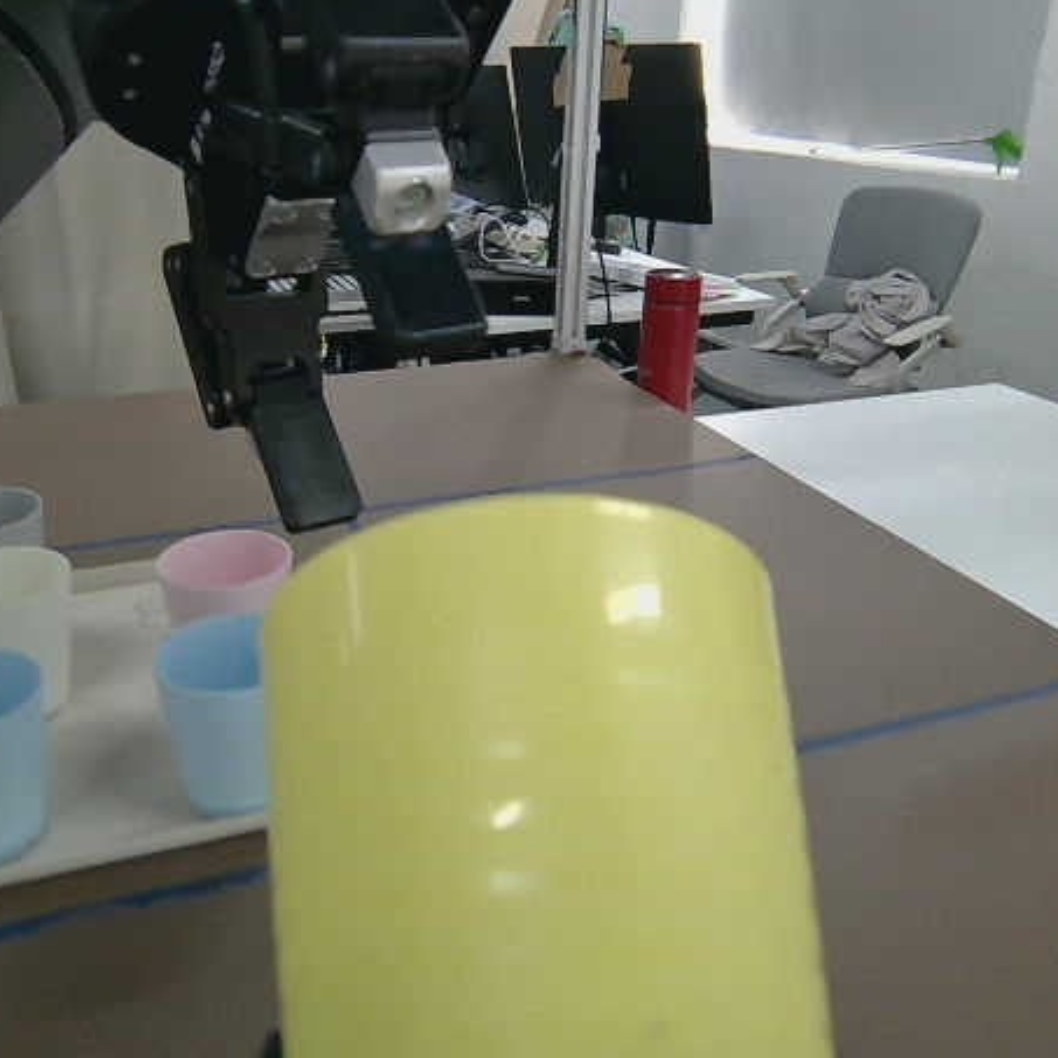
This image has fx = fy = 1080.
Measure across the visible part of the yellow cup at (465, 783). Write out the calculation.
Physical size ~ 6.2 cm
Edge pixels: (271, 791), (794, 772)
Size in pixels = sqrt((794 - 271)**2 + (791 - 772)**2) = 523 px
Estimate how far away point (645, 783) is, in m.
0.112
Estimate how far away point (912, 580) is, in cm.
77.6
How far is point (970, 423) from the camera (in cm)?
140.3
